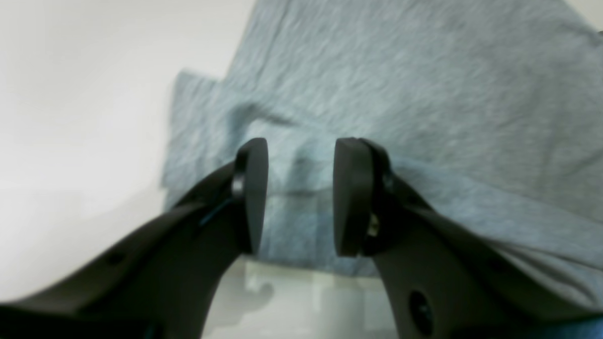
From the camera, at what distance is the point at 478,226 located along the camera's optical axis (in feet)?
0.717

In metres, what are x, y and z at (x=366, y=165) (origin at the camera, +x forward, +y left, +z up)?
(0.086, -0.021, 0.001)

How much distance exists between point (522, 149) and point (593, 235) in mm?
124

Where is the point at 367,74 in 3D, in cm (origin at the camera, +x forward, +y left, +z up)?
(20.7, -5.1, 7.3)

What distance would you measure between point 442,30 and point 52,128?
281 mm

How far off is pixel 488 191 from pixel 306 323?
18.2 centimetres

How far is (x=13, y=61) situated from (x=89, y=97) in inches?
1.48

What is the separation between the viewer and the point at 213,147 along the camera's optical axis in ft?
0.546

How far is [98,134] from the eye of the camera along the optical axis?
0.498 ft

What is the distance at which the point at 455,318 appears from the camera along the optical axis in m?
0.060

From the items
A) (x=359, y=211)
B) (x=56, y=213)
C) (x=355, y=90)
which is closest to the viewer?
(x=359, y=211)

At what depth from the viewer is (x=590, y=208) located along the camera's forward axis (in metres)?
0.260

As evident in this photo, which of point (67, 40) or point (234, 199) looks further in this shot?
point (67, 40)

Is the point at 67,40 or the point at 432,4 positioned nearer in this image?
the point at 67,40

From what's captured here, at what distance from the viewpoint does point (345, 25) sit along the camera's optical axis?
196 mm

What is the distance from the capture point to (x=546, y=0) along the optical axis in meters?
0.267

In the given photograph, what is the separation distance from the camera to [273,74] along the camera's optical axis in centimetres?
18.0

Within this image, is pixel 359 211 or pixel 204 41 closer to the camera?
pixel 359 211

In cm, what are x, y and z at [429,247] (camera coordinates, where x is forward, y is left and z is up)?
(6.9, -3.3, -2.0)

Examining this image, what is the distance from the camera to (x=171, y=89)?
0.162 metres

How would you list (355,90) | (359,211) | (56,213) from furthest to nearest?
(355,90)
(56,213)
(359,211)

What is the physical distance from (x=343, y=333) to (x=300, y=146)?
0.130 metres

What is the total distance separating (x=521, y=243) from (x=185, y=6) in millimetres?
313
